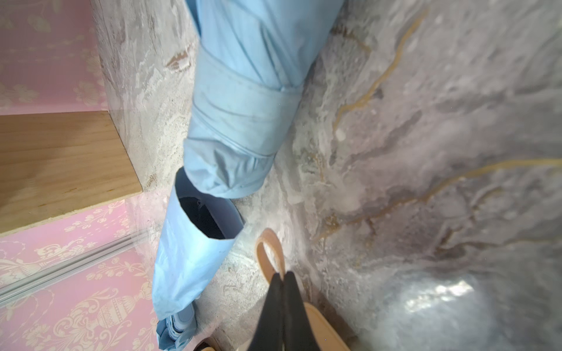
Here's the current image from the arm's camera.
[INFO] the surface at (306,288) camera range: 13.1cm
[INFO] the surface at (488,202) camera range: 6.1cm
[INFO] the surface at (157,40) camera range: 18.8cm
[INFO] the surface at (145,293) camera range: 73.1cm
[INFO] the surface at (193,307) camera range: 33.6cm
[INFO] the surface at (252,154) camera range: 8.4cm
